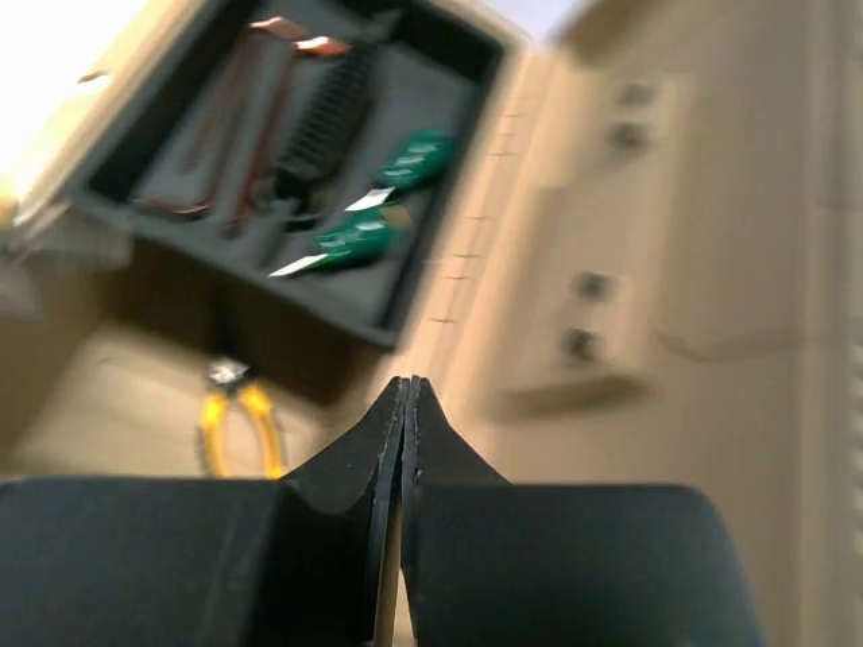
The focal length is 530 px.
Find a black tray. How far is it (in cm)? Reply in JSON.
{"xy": [438, 66], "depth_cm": 45.0}
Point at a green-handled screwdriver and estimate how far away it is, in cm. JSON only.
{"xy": [370, 232], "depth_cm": 35.7}
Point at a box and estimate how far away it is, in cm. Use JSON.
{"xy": [630, 316], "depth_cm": 20.7}
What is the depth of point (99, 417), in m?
0.397
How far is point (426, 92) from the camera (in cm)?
43.9
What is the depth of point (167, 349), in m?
0.428
